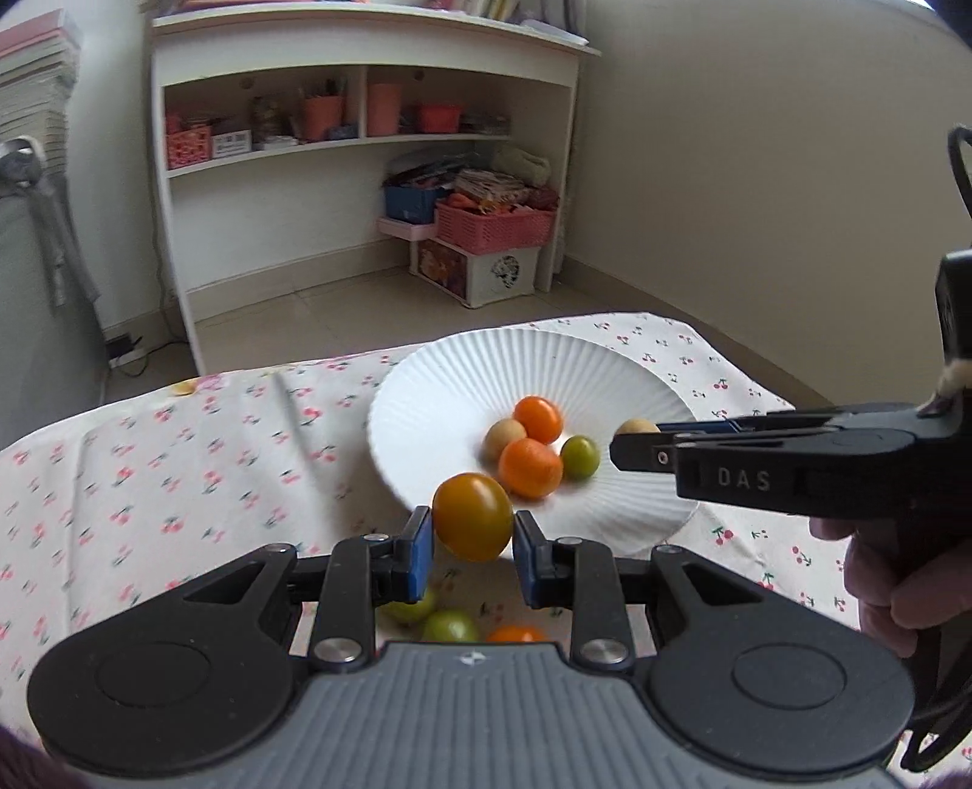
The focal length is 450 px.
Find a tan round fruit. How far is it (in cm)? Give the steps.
Location: (508, 431)
Edge pixels: (482, 453), (519, 422)
Size in the image = sqrt((519 - 482)^2 + (453 - 422)^2) = 48 px
Actual size ≈ 3.1 cm
Depth = focal length * actual size / size in the image = 450 * 3.1 / 48 = 29.1 cm
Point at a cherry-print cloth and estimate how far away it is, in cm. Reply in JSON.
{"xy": [126, 499], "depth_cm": 23.4}
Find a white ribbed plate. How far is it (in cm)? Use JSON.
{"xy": [433, 409], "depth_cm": 29.6}
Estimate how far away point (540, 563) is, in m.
0.105
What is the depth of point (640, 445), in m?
0.190
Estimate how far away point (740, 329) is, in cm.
96.5
